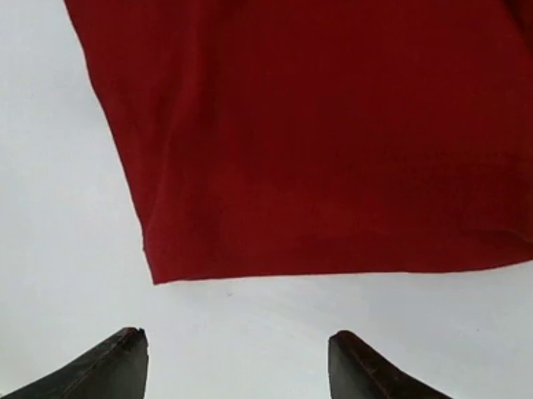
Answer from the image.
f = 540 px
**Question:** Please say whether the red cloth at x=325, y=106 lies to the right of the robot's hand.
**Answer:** Yes

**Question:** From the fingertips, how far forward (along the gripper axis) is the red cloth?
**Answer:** 8.4 cm

